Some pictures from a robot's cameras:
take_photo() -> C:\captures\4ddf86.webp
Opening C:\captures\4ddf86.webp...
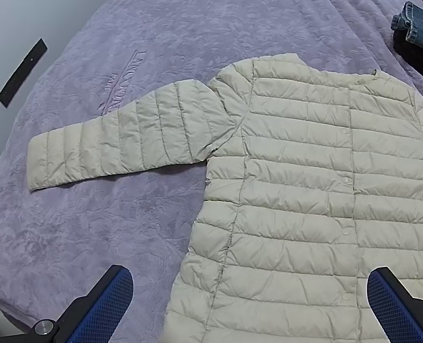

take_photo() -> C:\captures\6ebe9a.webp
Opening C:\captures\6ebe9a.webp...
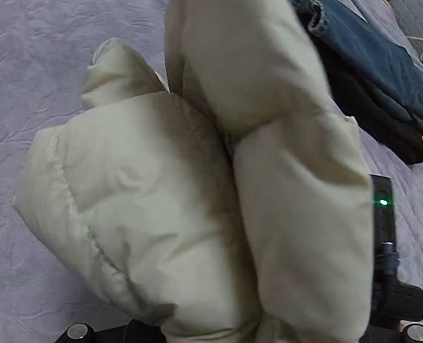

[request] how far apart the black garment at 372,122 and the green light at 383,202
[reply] 32.0 centimetres
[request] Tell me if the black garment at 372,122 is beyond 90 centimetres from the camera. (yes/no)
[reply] no
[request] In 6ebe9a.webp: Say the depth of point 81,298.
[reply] 17.3 centimetres
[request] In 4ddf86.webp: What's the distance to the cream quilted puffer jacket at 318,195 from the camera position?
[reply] 35.2 centimetres
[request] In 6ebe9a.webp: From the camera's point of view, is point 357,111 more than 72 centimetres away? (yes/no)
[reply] no
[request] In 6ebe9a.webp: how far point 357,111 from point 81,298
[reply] 49.0 centimetres
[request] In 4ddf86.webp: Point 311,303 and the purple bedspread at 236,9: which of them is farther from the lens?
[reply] the purple bedspread at 236,9
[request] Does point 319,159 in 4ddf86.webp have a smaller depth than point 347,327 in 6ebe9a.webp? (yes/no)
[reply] no
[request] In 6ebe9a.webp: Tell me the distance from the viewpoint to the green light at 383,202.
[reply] 20.8 centimetres
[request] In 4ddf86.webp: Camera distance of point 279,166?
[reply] 38.2 centimetres
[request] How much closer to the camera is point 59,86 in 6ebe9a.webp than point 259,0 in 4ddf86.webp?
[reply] 44.6 centimetres
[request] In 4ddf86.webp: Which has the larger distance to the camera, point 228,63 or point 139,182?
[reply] point 228,63
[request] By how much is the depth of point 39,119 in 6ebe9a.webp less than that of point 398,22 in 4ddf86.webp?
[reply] 25.6 centimetres
